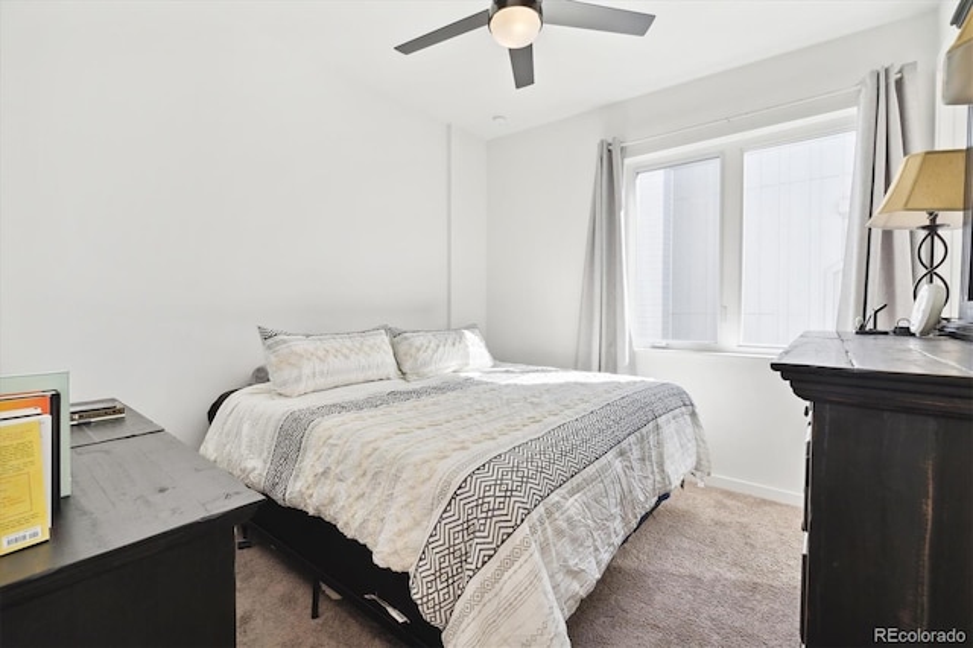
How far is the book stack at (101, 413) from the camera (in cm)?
143.9
